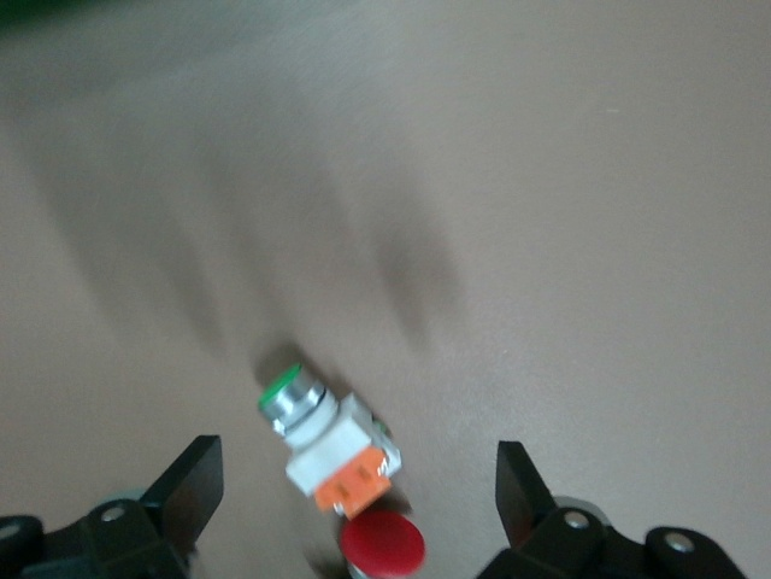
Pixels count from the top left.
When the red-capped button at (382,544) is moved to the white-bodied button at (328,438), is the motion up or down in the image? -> up
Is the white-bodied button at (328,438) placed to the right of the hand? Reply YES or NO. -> NO
